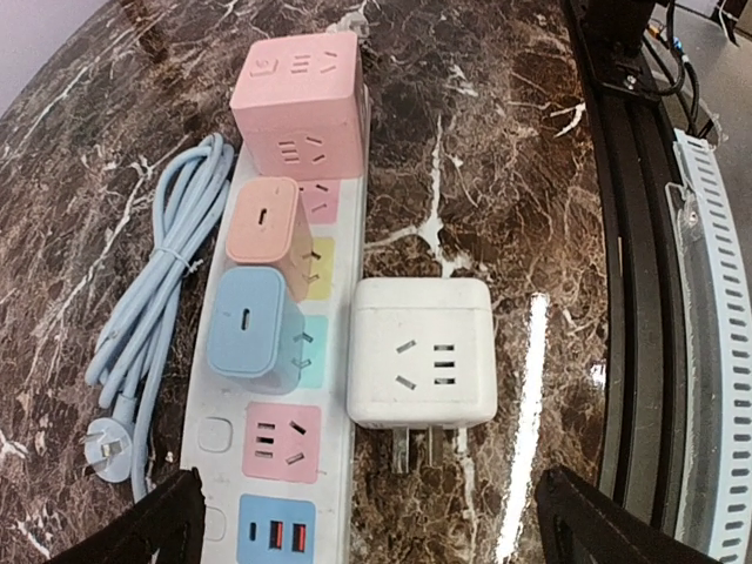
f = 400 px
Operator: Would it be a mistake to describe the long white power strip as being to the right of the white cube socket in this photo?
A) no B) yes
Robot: B
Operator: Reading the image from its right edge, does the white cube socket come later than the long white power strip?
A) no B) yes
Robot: A
